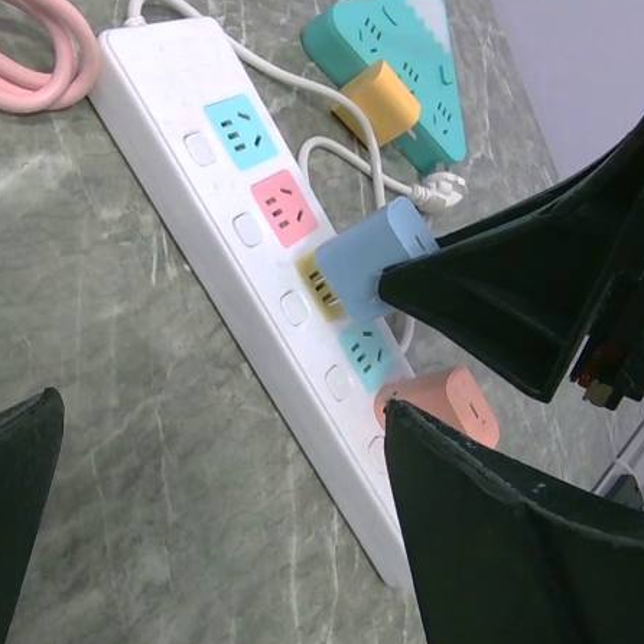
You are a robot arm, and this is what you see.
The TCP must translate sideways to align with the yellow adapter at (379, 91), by 8.9 cm to the right.
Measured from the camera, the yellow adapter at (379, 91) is 36.0 cm away.
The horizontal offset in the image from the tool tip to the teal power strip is 10.9 cm to the right.
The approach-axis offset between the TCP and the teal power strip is 33.9 cm.
